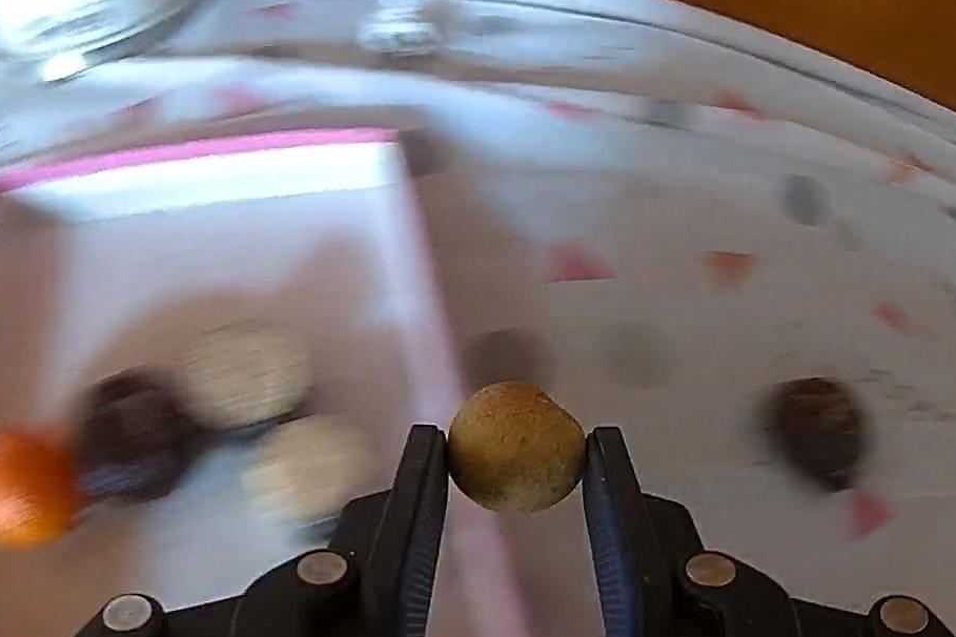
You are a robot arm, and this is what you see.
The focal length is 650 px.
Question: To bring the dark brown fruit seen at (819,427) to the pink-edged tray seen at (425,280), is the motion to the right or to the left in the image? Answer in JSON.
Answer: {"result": "left"}

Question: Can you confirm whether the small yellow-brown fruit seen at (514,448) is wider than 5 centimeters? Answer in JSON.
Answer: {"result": false}

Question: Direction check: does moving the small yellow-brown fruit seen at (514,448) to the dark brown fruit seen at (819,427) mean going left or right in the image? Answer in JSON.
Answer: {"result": "right"}

